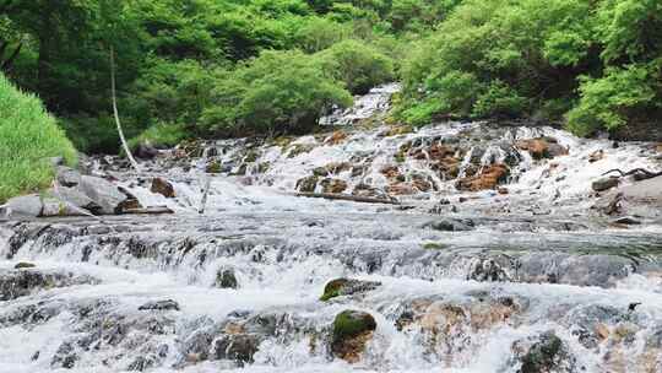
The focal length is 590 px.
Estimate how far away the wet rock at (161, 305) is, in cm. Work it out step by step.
Edge pixels: (137, 308), (179, 308)
True size ≈ 40.1 cm
Size in pixels = 179 - 137 = 42 px
Distance from the camera = focal length · true size / size in pixels = 590 · 40.1 / 42 = 563.3 cm
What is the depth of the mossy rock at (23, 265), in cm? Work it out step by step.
Edge pixels: (14, 265), (35, 265)
True size ≈ 27.9 cm
Size in pixels = 35 - 14 = 21 px
Distance from the camera = focal length · true size / size in pixels = 590 · 27.9 / 21 = 783.9 cm
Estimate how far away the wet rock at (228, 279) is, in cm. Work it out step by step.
Edge pixels: (215, 280), (237, 280)
True size ≈ 25.9 cm
Size in pixels = 237 - 215 = 22 px
Distance from the camera = focal length · true size / size in pixels = 590 · 25.9 / 22 = 694.6 cm
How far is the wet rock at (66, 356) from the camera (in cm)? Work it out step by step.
Edge pixels: (52, 356), (79, 356)
True size ≈ 22.3 cm
Size in pixels = 79 - 52 = 27 px
Distance from the camera = focal length · true size / size in pixels = 590 · 22.3 / 27 = 487.3 cm
